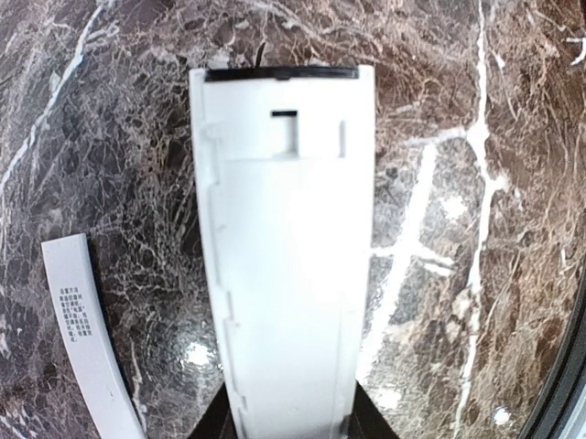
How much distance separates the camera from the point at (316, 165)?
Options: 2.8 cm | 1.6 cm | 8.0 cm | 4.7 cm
4.7 cm
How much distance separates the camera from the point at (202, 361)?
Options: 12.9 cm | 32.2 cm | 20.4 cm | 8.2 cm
12.9 cm
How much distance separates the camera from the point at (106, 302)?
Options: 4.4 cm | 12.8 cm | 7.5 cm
12.8 cm
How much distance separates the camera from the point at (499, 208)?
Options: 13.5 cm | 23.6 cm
13.5 cm
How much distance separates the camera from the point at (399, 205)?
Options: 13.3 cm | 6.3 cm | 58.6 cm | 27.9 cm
13.3 cm
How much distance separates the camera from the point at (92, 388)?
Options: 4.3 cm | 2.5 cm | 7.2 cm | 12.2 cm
12.2 cm
